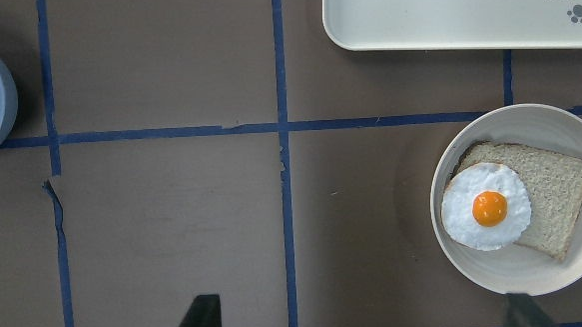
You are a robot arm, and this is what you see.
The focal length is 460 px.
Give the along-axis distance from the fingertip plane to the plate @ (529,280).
31.8 cm

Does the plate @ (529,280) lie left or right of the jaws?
right

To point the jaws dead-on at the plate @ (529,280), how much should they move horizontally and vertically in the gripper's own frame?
right: 20.7 cm; down: 12.6 cm

